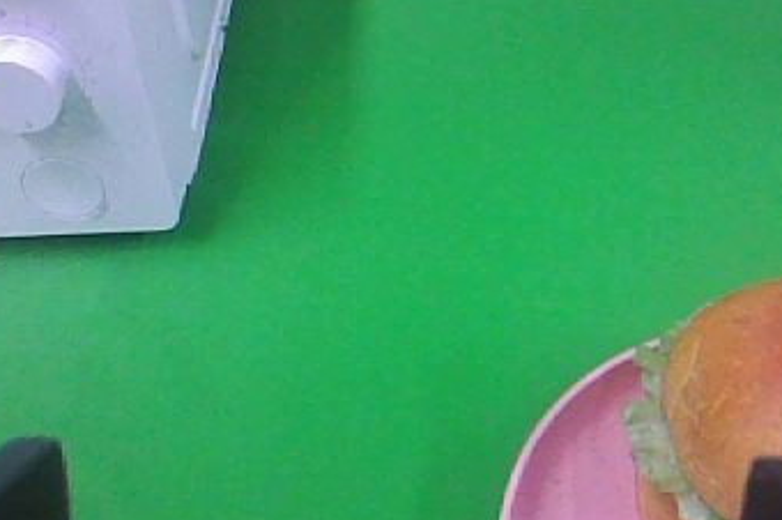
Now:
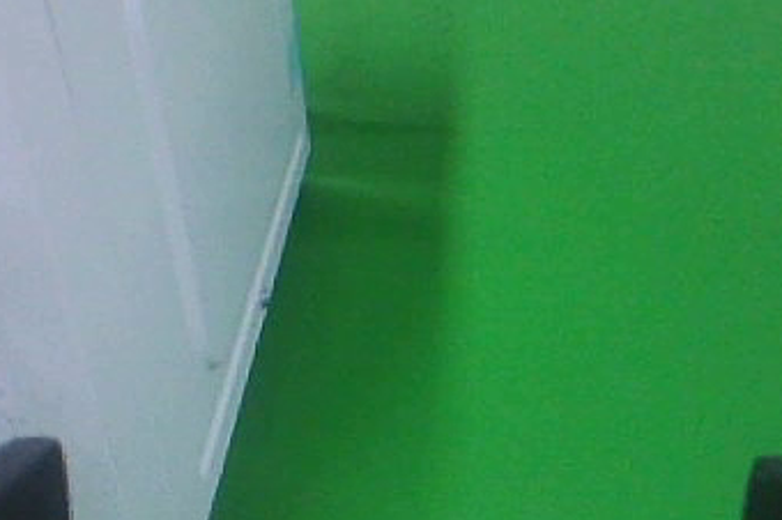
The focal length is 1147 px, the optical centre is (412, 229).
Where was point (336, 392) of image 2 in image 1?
[282, 85]
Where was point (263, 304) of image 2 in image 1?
[223, 28]
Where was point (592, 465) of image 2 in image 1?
[460, 120]
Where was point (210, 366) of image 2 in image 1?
[194, 55]
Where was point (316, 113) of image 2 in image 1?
out of view
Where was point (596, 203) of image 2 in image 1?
out of view
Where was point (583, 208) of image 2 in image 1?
out of view
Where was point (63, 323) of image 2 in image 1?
out of view
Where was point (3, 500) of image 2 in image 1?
on the gripper
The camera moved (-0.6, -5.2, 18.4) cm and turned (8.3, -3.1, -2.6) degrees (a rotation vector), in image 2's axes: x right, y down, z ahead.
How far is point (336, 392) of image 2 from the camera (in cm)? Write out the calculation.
Match in image 1: (282, 85)
Lens distortion: small
With the camera's turn undone = (282, 85) rotated by (-8.3, 3.1, 2.6) degrees = (348, 248)
Shift in y = 248 − 392 = -144 px
Pixels from centre = 248 − 229 = 19 px
Depth = (focal length × move down − pixels from centre × move ahead) / shift = (1147 × (-5.2) − 19 × 18.4) / (-144) = (-5964.4 − 349.6) / (-144) = -6314 / (-144) = 43.8 cm
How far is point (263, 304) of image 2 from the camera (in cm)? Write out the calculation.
Match in image 1: (223, 28)
Lens distortion: small
With the camera's turn undone = (223, 28) rotated by (-8.3, 3.1, 2.6) degrees = (294, 190)
Shift in y = 190 − 304 = -114 px
Pixels from centre = 190 − 229 = -39 px
Depth = (focal length × move down − pixels from centre × move ahead) / shift = (1147 × (-5.2) − (-39) × 18.4) / (-114) = (-5964.4 − (-717.6)) / (-114) = -5246.8 / (-114) = 46.0 cm
